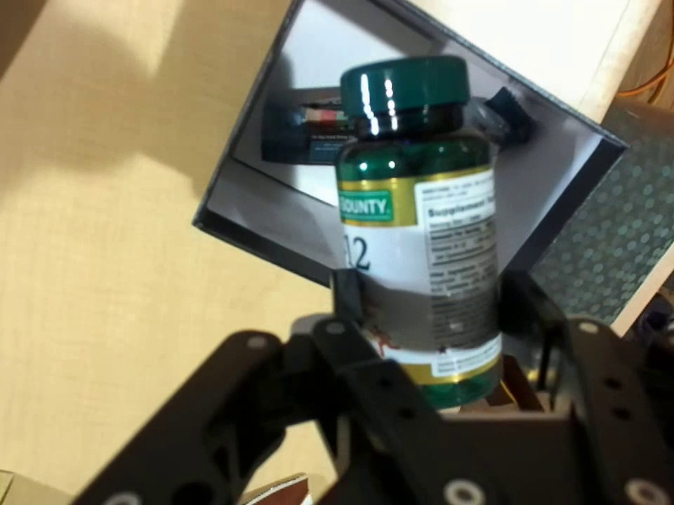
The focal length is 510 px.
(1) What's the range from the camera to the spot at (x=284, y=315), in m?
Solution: The spot at (x=284, y=315) sits 0.394 metres from the camera.
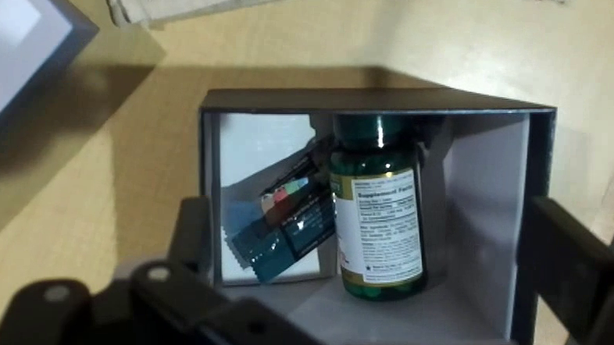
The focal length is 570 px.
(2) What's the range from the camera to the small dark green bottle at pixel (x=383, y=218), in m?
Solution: The small dark green bottle at pixel (x=383, y=218) sits 0.320 metres from the camera.
